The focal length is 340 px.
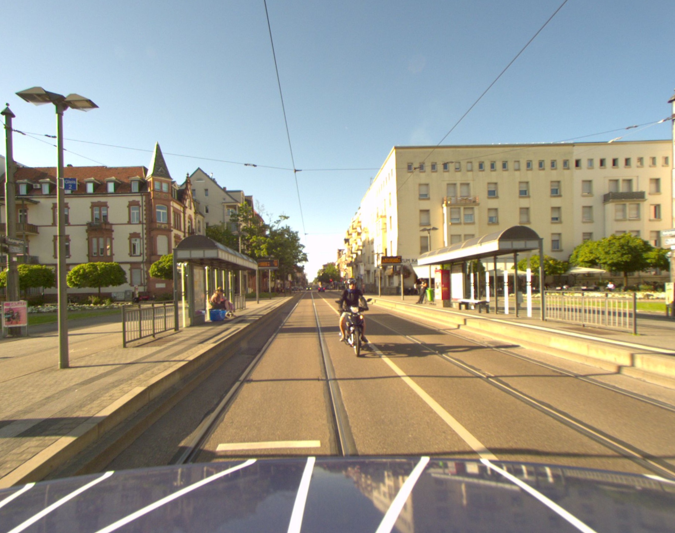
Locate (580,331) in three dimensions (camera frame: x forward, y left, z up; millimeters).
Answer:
(9597, -6546, -1788)

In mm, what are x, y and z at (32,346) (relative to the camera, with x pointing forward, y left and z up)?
(9343, 9253, -2404)

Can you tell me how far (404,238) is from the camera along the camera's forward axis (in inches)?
1686

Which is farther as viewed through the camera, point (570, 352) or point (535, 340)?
point (535, 340)

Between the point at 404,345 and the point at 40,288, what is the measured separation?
4923 centimetres

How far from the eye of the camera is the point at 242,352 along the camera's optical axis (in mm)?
8257

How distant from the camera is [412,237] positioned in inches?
1689

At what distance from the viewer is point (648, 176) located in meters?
45.7

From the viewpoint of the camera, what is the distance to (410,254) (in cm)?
4277

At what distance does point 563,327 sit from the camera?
1036 centimetres

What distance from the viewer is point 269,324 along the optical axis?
1418 centimetres

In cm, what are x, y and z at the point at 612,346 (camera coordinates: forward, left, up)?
(728, -560, -167)

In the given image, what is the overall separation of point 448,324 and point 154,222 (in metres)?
39.3

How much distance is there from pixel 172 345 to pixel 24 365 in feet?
9.43

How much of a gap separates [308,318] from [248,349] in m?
8.25

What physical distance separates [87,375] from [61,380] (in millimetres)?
355

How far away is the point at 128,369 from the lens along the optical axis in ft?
18.1

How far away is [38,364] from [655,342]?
1337cm

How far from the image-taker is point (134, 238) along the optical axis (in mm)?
40871

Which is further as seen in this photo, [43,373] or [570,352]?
[570,352]

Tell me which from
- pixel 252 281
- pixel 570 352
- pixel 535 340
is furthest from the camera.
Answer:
pixel 252 281

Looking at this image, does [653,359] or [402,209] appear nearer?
[653,359]

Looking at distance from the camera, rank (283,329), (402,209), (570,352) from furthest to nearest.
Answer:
(402,209) → (283,329) → (570,352)
